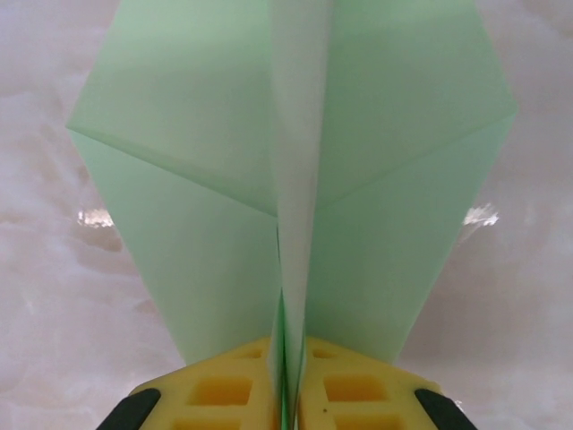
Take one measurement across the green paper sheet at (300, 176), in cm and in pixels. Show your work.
Physical span ≈ 10.5 cm
Edge pixels: (90, 74), (449, 249)
Span in pixels = √((449 - 90)² + (249 - 74)²) = 399 px
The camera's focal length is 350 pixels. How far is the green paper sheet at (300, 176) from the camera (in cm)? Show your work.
Depth = focal length × physical span / span in pixels = 350 × 10.5 / 399 = 9.2 cm
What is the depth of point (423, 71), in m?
0.086
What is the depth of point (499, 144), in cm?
9.0
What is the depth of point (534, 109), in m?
0.090
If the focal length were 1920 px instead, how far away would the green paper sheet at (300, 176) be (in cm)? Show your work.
Depth = focal length × physical span / span in pixels = 1920 × 10.5 / 399 = 50.5 cm
